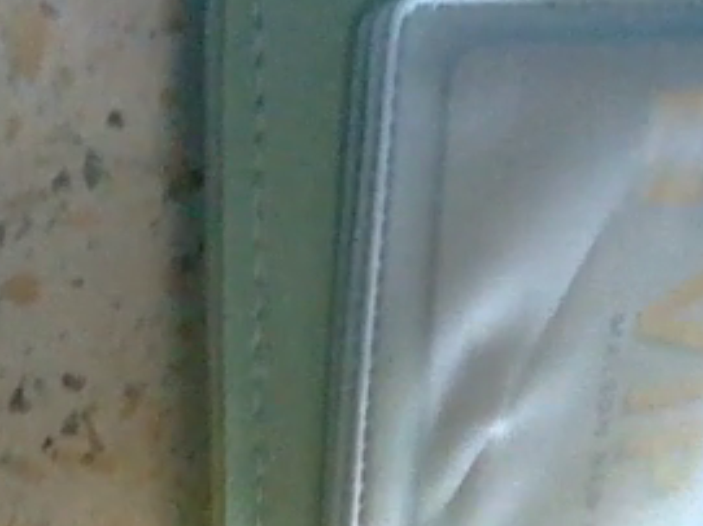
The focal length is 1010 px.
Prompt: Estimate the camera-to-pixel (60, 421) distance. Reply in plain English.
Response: That's 8.6 cm.

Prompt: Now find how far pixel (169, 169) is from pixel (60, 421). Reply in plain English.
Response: Around 2.4 cm, point to point.

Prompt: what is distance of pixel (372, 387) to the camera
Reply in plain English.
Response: Close to 9.5 cm.

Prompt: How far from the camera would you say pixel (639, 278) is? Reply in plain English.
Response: I'd say 10.4 cm.

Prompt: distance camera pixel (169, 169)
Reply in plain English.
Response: Roughly 8.4 cm.

